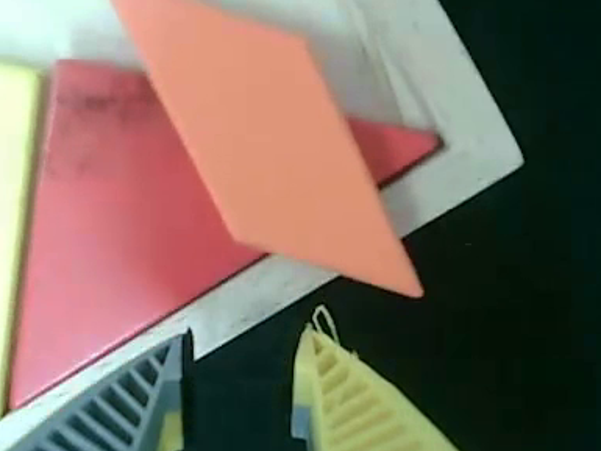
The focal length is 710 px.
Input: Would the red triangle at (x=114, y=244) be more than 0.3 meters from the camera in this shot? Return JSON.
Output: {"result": false}
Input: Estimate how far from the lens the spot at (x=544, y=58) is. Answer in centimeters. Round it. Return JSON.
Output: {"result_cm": 13}
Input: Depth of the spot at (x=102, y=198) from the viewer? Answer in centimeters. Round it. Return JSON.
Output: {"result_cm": 12}
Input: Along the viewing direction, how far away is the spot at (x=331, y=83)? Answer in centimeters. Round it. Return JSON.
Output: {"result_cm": 13}
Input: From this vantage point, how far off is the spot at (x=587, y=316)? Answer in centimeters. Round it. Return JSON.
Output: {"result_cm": 14}
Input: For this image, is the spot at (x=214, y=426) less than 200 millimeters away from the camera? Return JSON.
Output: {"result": true}
